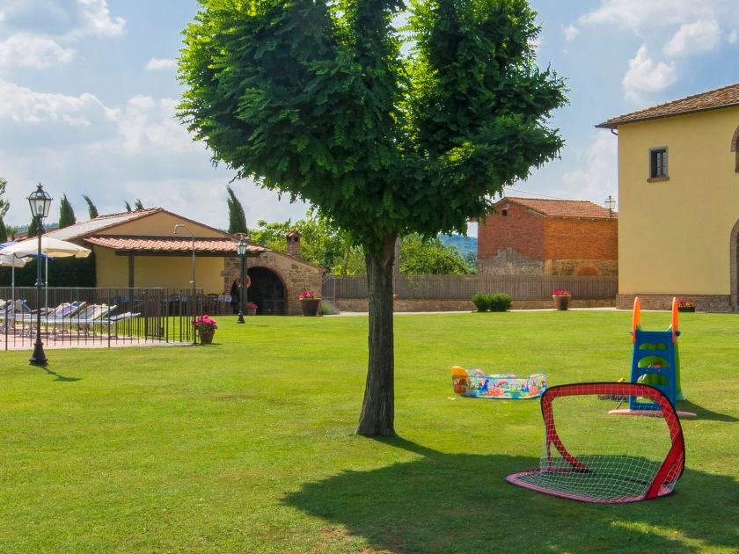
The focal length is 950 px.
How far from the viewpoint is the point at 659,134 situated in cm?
4051

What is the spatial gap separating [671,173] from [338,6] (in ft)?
110

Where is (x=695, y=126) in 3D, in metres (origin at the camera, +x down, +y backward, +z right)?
(-6.34, -39.00, 13.69)

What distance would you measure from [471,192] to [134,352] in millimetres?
13181

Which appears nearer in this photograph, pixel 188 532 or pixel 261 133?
pixel 188 532

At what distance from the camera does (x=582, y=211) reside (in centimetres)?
5512

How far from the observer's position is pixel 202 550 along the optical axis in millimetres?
6060

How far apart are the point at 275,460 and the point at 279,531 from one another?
8.01ft

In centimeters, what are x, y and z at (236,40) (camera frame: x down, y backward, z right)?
(-215, -870, -120)

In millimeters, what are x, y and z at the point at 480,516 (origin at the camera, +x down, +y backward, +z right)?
(1722, -6850, 811)

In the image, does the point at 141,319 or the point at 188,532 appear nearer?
the point at 188,532

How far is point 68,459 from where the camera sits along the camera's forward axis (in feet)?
29.5

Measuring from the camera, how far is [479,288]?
154 feet

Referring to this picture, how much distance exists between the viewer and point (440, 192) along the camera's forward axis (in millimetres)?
8806

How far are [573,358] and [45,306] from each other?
714 inches

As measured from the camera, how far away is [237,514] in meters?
6.94

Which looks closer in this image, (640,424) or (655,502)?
(655,502)

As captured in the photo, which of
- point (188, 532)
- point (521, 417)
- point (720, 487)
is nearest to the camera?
point (188, 532)

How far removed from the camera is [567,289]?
47412 mm

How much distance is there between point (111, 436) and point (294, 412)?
242 centimetres

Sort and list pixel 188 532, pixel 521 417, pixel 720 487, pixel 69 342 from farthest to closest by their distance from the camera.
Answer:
1. pixel 69 342
2. pixel 521 417
3. pixel 720 487
4. pixel 188 532

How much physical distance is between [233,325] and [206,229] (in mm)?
14925

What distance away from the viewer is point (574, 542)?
6.18 meters
